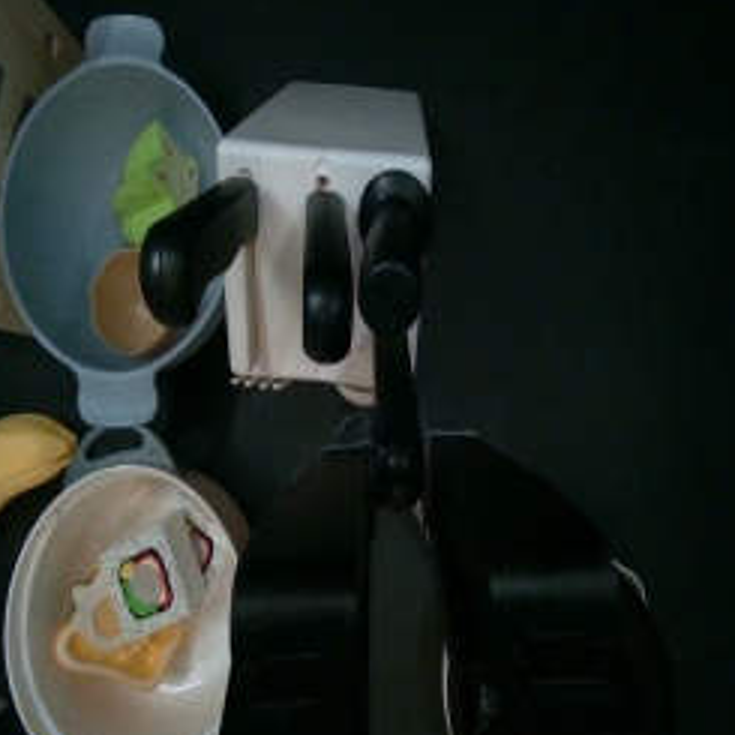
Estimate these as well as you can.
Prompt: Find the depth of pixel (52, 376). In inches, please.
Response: 11.1 inches

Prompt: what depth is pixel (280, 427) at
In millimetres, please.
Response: 278 millimetres

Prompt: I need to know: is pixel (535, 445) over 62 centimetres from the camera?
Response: no

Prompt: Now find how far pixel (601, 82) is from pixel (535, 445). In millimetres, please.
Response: 168 millimetres

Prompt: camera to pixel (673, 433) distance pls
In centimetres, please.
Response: 27.0 centimetres

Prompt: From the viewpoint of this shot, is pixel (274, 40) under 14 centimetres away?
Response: no

